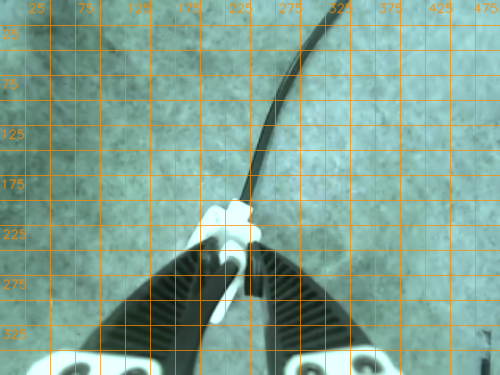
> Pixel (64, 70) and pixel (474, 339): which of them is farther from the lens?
pixel (474, 339)
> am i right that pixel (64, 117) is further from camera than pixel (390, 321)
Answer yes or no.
no
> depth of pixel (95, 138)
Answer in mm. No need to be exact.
171
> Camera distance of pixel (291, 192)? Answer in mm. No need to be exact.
192
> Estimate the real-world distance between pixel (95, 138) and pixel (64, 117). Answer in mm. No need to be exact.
16
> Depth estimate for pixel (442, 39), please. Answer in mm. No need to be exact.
212
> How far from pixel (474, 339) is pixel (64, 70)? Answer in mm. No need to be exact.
276
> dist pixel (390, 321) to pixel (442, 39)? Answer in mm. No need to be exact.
170
